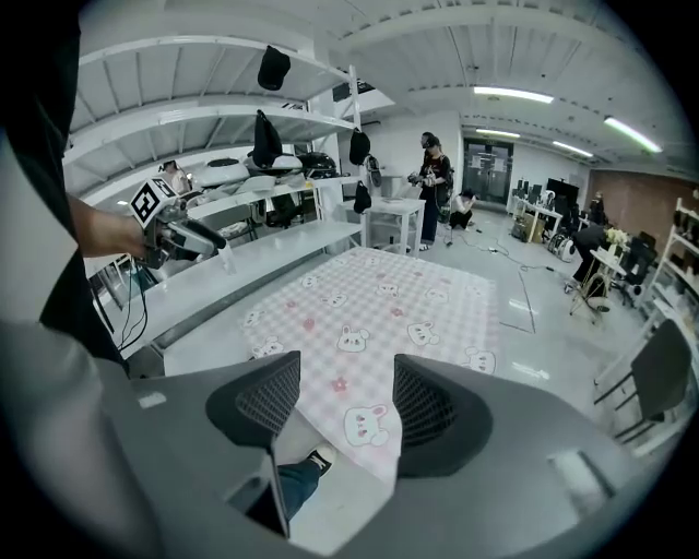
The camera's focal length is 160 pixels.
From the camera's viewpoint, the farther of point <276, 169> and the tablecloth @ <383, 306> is point <276, 169>.
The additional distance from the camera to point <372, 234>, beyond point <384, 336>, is 70.2 inches.
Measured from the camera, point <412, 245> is 86.9 inches away.
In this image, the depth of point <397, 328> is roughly 17.1 inches.
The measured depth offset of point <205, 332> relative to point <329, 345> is 23.7 inches.
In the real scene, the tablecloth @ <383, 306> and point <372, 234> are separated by 71.8 inches, point to point.
